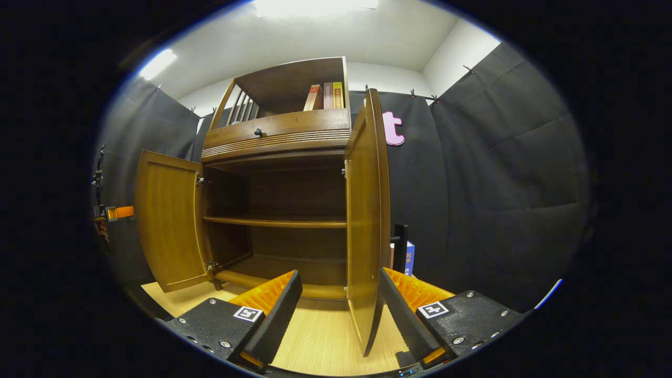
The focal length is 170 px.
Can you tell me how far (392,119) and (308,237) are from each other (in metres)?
0.990

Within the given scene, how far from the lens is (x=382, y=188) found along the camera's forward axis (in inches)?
6.39

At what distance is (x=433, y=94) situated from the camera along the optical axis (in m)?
1.485

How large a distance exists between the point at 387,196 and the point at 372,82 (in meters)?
2.146

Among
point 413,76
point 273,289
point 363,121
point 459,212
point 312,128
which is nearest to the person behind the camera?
point 273,289

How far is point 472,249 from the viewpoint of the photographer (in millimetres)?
696

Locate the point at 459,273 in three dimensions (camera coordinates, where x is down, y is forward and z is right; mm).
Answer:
(581, 733, 775)

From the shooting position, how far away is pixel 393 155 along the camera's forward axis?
994 mm

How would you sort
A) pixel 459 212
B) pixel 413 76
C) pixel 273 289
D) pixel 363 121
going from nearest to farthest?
1. pixel 273 289
2. pixel 363 121
3. pixel 459 212
4. pixel 413 76

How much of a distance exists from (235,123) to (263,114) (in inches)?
15.26

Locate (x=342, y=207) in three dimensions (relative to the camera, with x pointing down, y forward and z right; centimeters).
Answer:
(7.2, 74.4, 2.1)

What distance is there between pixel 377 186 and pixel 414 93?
4.693ft

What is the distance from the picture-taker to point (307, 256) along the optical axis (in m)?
0.764

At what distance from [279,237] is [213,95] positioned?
2.406m

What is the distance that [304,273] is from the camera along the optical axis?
2.029ft

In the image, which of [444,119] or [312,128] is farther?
[444,119]

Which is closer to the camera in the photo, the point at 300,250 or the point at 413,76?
the point at 300,250

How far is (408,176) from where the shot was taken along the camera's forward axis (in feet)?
3.188

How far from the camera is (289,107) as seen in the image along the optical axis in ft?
2.977

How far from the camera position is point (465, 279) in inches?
26.64

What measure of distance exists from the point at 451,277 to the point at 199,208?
4.683ft

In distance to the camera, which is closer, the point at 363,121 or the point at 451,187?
the point at 363,121

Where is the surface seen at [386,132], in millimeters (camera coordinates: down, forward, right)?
(-448, 1005, 323)
